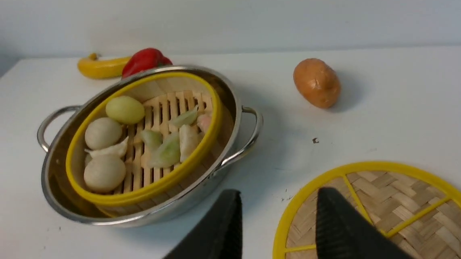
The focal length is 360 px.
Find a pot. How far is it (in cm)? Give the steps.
Position in the image: (72, 207)
Edges: (45, 196), (241, 105)
Size in the image = √((241 − 45)² + (196 − 105)²) = 216 px
Physical size ≈ 26.6 cm
Depth = focal length × physical size / size in the image = 360 × 26.6 / 216 = 44.3 cm
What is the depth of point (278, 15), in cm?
63.5
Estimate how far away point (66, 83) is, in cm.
77.0
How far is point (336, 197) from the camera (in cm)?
10.8
